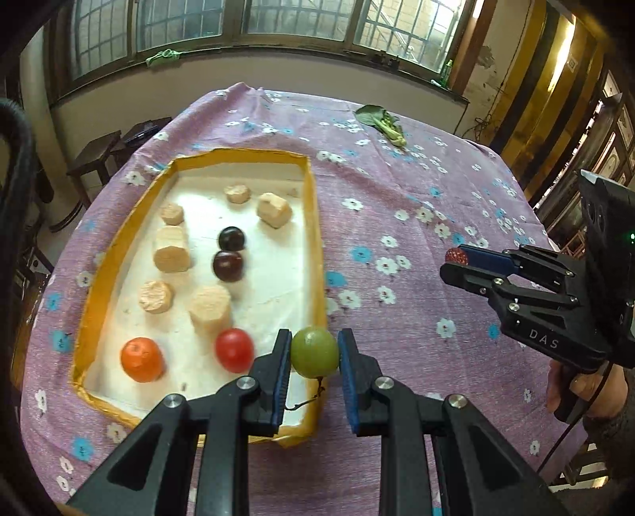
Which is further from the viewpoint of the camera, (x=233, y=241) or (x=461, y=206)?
(x=461, y=206)

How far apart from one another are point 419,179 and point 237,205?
12.05 inches

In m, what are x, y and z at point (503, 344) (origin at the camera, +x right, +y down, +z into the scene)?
(0.232, 0.086, 0.222)

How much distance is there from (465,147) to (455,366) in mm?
705

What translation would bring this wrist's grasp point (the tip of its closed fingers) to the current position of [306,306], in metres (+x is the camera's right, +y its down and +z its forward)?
(-0.006, -0.006, 0.079)

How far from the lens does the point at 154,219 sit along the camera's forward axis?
0.24 metres

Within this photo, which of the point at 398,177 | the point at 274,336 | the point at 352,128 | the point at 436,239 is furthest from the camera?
the point at 352,128

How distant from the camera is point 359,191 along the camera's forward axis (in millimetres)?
320

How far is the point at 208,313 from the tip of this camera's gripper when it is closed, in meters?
0.08

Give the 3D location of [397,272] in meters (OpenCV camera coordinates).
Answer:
(0.091, -0.001, 0.253)

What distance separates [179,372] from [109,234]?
0.17m

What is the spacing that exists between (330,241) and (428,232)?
14.3cm

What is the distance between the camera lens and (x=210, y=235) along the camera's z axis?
0.780 feet

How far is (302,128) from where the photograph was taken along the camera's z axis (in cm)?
42.1

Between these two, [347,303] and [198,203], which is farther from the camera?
[198,203]

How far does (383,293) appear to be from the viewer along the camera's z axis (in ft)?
0.77

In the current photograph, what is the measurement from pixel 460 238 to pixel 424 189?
0.345ft

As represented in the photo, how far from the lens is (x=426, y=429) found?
6.1cm

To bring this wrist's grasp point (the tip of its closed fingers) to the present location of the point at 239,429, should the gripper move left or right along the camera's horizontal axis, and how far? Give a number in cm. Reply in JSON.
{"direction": "left", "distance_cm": 2.0}

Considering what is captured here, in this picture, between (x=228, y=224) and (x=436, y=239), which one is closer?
(x=228, y=224)

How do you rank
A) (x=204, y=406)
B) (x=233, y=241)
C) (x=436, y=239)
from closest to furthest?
(x=204, y=406)
(x=233, y=241)
(x=436, y=239)

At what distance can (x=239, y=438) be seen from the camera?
51 millimetres

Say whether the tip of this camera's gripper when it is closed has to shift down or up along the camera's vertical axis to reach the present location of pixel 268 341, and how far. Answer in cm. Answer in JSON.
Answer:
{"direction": "down", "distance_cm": 2.0}

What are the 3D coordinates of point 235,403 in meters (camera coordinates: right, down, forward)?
(-0.024, 0.040, 0.065)

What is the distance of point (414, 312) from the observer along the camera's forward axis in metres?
0.23

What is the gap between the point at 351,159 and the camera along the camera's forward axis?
372 millimetres

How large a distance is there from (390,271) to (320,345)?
16.9cm
